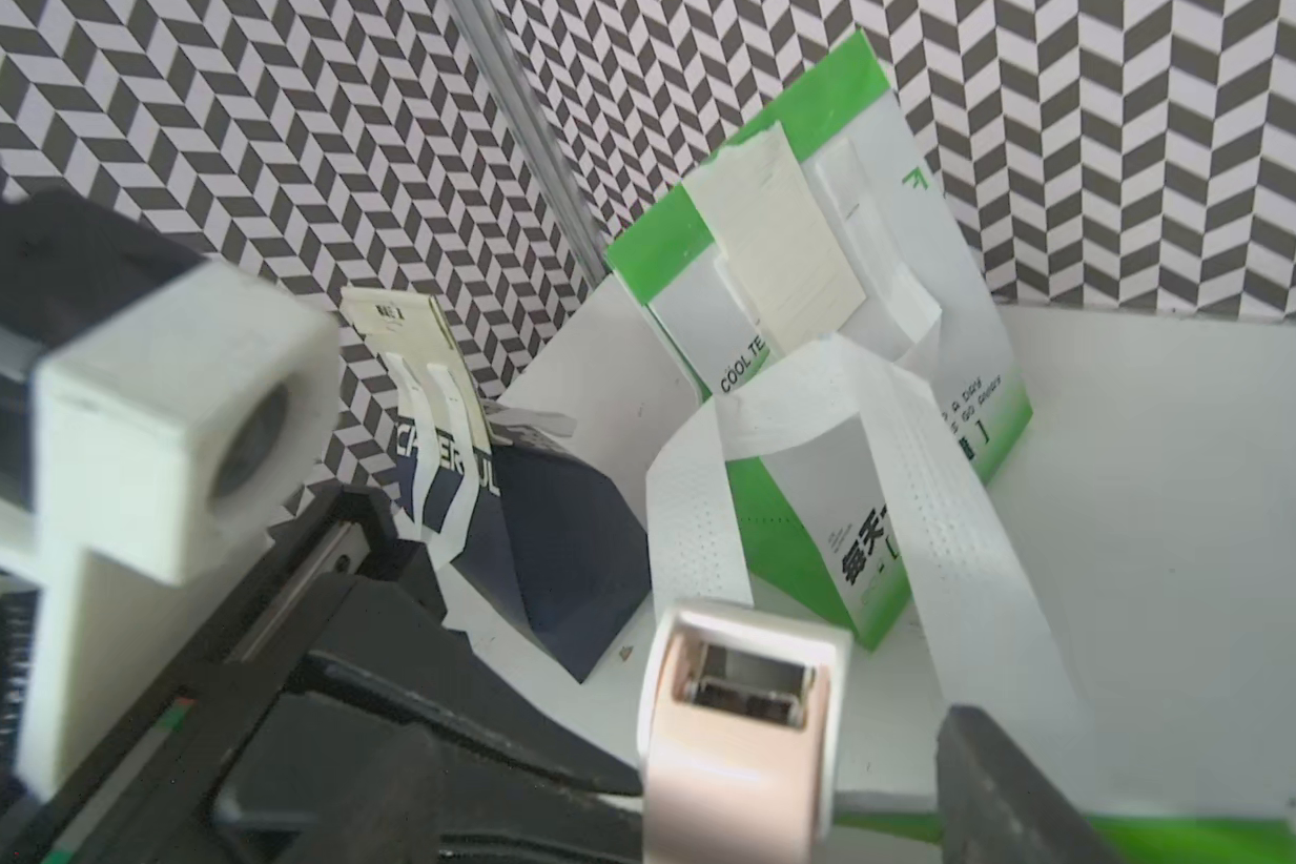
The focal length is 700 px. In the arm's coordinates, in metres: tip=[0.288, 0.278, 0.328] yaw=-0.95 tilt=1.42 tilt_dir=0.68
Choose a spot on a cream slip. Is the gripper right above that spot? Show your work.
Cream slip: at (783, 248)
Going straight down, the gripper lands at: (678, 791)
Error right in the picture ≈ 0.038 m
Error up in the picture ≈ 0.292 m
Picture right, in the arm's axes = (cos(yaw), sin(yaw)) = (cos(-0.95), sin(-0.95)) = (0.582, -0.813)
Picture up, in the arm's axes = (-sin(yaw), cos(yaw)) = (0.813, 0.582)
Move = error right × picture right + error up × picture up = 0.038 × (0.582, -0.813) + 0.292 × (0.813, 0.582) = (0.260, 0.139) m
New position = tip + move = (0.288, 0.278) + (0.260, 0.139) = (0.548, 0.417) m
Distance to move = √(0.260² + 0.139²) = 0.295 m
Lined up (within 0.02 m)? 0.295 ≥ 0.02, so no
